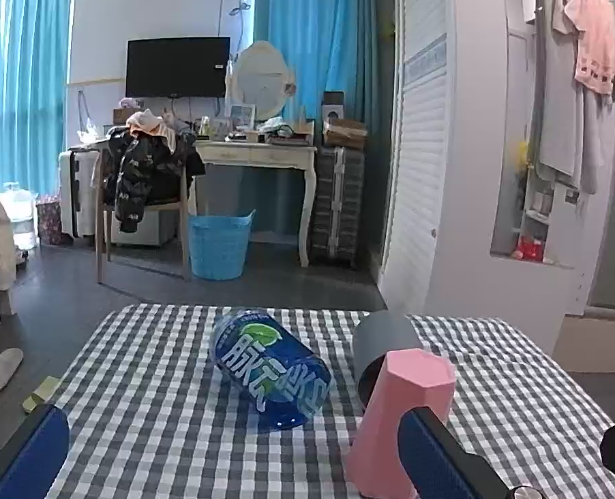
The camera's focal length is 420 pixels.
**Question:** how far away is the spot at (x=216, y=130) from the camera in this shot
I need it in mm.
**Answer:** Maybe 2526 mm.

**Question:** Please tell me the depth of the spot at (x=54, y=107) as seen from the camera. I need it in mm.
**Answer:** Looks like 2780 mm.

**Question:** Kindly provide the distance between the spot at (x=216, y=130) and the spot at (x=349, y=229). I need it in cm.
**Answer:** Around 102.5 cm, point to point.

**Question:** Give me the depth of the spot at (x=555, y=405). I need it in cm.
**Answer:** The spot at (x=555, y=405) sits about 38.4 cm away.

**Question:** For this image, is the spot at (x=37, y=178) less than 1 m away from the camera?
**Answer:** No.

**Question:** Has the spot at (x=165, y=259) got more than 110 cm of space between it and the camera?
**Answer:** Yes.

